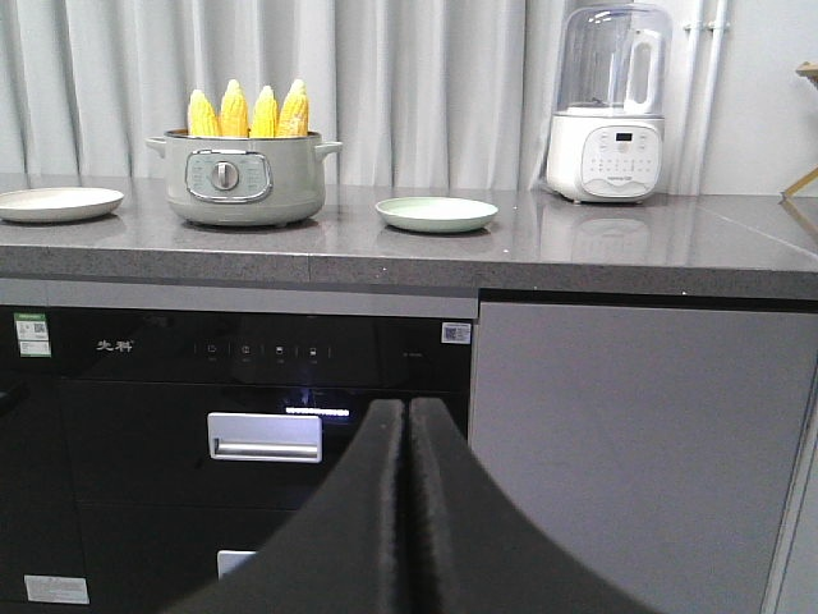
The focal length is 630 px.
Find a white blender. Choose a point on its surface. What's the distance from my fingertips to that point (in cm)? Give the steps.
Where the fingertips would meet: at (410, 446), depth: about 12.0 cm
White blender: at (607, 109), depth: about 121.2 cm
Ahead = object depth - fingertip depth = 121.2 - 12.0 = 109.2 cm
Right of the fingertips: about 37.5 cm
Down from the fingertips: about -37.1 cm
Distance = sqrt(ahead^2 + right^2 + down^2) = sqrt(109.2^2 + 37.5^2 + (-37.1)^2) = 121.3 cm
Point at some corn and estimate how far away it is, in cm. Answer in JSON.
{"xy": [265, 117], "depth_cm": 105.1}
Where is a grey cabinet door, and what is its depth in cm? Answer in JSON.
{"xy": [626, 448], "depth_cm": 90.2}
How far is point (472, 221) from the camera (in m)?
0.933
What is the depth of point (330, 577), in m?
0.064
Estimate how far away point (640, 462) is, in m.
0.908
